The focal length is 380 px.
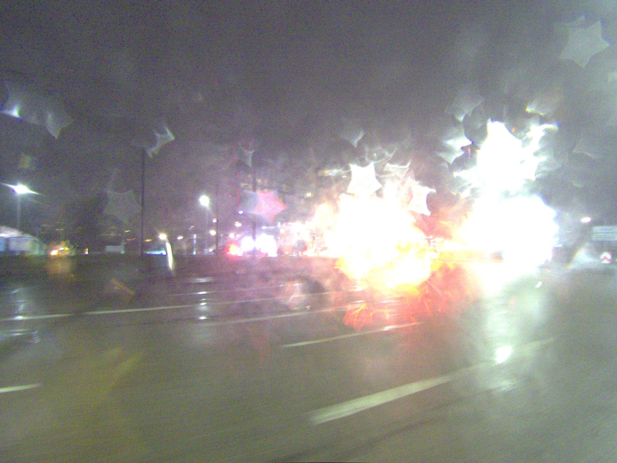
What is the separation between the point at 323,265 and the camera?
66.3ft

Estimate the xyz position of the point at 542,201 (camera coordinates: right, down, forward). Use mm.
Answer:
(20746, -2589, 32619)

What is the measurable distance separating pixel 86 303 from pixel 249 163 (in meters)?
22.6

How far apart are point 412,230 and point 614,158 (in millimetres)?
35963

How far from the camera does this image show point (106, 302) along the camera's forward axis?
29.1 ft

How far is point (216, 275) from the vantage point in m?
14.6

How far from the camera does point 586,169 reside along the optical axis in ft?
84.7

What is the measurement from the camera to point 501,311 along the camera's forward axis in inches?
319

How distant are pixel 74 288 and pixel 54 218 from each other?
210ft

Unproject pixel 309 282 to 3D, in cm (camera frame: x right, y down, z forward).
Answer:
(5, 170, 1314)

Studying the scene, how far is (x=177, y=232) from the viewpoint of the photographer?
244ft

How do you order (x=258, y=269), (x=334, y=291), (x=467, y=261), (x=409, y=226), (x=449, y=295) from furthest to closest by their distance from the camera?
1. (x=409, y=226)
2. (x=467, y=261)
3. (x=258, y=269)
4. (x=334, y=291)
5. (x=449, y=295)

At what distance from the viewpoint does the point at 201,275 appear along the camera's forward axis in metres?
15.1

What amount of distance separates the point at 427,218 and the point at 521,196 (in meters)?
26.0

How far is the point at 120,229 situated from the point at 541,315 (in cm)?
7396

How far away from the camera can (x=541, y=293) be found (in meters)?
10.9

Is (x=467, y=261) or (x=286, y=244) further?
(x=286, y=244)

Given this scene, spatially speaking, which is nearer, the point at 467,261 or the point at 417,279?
the point at 417,279

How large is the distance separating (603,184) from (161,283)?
1125 inches

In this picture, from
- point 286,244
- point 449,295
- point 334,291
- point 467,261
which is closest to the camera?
point 449,295

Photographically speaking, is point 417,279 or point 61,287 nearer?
point 61,287

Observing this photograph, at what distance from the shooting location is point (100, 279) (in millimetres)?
13701

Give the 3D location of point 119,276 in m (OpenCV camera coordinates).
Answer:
(-6.93, 1.60, 14.32)
